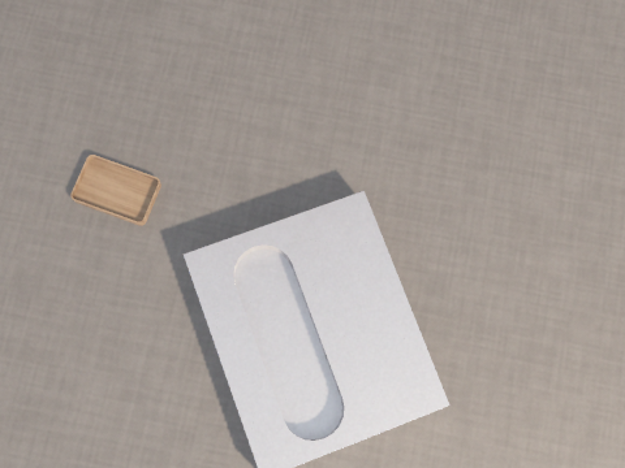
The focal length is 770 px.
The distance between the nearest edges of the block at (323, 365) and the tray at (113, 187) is 0.054 m.
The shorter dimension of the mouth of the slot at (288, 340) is 0.054 m.
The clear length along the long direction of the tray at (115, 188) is 0.070 m.
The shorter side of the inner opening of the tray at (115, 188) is 0.045 m.
